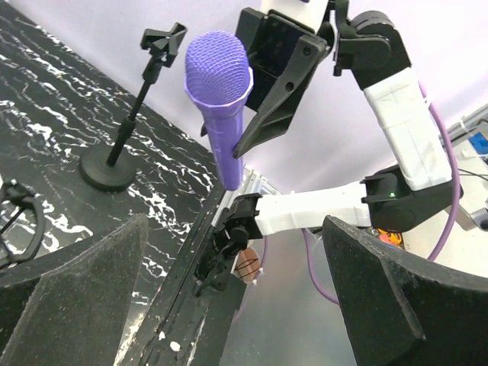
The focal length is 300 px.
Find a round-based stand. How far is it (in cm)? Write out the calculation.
Pixel: (107, 178)
Opposite edges: (79, 168), (135, 168)
Span in pixels = 135 - 79 = 56 px
True span ~ 10.5 cm
Distance = focal length * true span / span in pixels = 300 * 10.5 / 56 = 56.2 cm
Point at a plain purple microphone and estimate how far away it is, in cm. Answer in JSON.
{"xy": [219, 83], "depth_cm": 19.5}
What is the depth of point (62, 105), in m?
0.629
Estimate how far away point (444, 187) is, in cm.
39.8
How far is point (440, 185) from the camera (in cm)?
40.1
